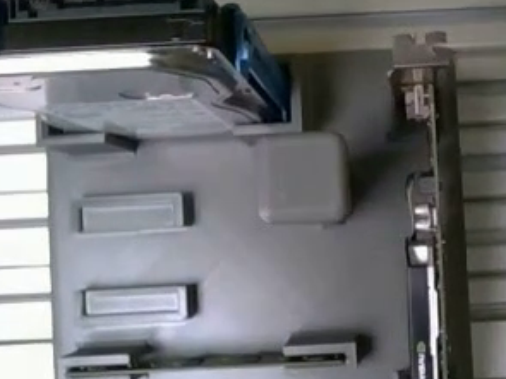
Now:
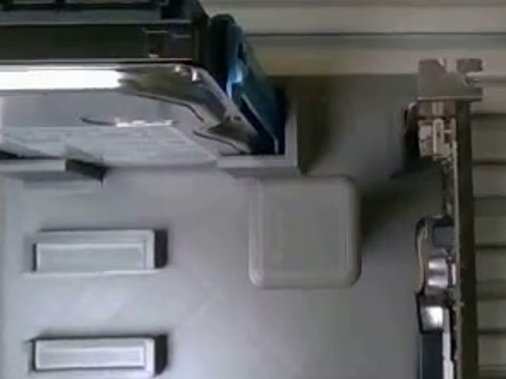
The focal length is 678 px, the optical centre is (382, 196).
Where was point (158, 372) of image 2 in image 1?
[191, 315]
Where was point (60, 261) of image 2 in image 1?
[103, 222]
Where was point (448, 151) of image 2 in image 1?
[428, 112]
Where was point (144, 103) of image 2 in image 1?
[170, 79]
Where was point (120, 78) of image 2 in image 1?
[150, 58]
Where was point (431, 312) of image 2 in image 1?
[417, 250]
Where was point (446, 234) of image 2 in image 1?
[428, 183]
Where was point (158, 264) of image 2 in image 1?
[187, 223]
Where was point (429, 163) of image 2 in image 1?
[416, 125]
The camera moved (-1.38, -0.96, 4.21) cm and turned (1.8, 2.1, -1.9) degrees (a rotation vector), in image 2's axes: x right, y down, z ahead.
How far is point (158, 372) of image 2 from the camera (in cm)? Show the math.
Match in image 1: (191, 315)
Lens distortion: small
Without the rotation = (191, 315) rotated by (-1.8, -2.1, 1.9) degrees = (158, 332)
Disparity in y = 332 - 372 = -40 px
Pixels from centre = 332 - 196 = 136 px
Depth = (focal length * move down - pixels from centre * move ahead) / disparity = (678 * (-0.96) - 136 * 4.21) / (-40) = (-650.88 - 572.56) / (-40) = -1223.44 / (-40) = 30.6 cm
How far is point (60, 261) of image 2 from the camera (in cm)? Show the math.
Match in image 1: (103, 222)
Lens distortion: small
Without the rotation = (103, 222) rotated by (-1.8, -2.1, 1.9) degrees = (72, 234)
Disparity in y = 234 - 261 = -27 px
Pixels from centre = 234 - 196 = 38 px
Depth = (focal length * move down - pixels from centre * move ahead) / disparity = (678 * (-0.96) - 38 * 4.21) / (-27) = (-650.88 - 159.98) / (-27) = -810.86 / (-27) = 30.0 cm
